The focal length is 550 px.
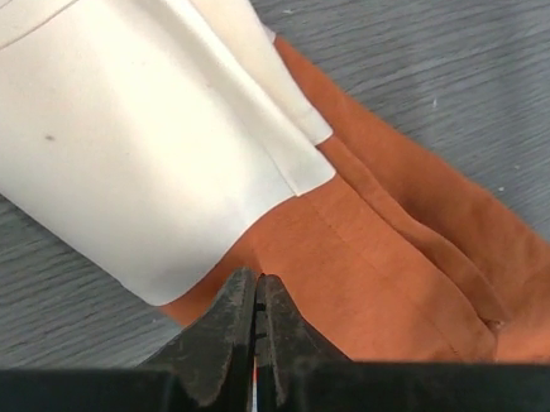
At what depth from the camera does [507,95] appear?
8.38 inches

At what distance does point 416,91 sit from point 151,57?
0.318ft

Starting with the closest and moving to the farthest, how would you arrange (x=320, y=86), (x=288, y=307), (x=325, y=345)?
(x=325, y=345) → (x=288, y=307) → (x=320, y=86)

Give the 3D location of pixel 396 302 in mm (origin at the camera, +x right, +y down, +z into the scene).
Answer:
(40, 32, 179)

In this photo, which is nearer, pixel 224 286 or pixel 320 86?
pixel 224 286

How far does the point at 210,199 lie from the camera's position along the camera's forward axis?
15.0 centimetres

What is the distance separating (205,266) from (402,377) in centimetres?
12.3

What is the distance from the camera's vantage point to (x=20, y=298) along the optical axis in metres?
0.139

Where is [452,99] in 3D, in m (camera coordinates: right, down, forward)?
(0.064, -0.038, 0.199)

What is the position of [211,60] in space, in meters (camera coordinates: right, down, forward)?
(-0.016, -0.037, 0.139)

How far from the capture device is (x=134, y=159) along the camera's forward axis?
0.455 feet

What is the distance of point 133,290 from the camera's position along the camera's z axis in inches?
5.91

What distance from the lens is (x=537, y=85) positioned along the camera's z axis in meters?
0.221

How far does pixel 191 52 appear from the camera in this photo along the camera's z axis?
0.453 ft

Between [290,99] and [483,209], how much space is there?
0.302 ft

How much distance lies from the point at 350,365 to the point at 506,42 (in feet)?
0.671

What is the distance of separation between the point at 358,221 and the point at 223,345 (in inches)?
3.56

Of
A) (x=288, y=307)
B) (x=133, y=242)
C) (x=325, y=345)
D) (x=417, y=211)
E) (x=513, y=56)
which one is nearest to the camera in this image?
(x=325, y=345)

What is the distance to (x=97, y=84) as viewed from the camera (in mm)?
131

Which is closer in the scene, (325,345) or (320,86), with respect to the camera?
(325,345)

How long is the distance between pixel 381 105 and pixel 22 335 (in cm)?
13.0

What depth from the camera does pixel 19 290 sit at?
138 millimetres
